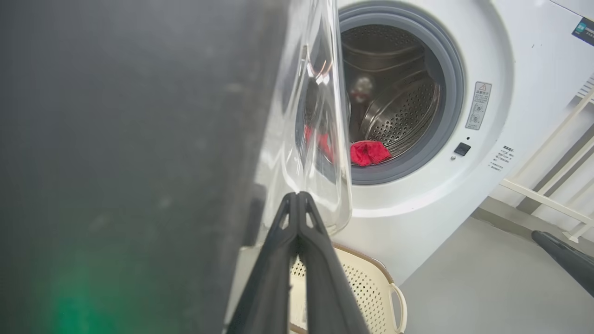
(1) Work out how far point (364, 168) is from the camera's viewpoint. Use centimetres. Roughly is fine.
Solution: 54
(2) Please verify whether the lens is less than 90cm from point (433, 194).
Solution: yes
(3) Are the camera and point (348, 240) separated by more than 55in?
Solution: no
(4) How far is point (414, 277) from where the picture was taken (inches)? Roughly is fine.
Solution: 29
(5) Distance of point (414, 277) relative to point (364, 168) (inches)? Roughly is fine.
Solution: 19
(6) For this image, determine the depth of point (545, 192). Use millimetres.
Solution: 1218
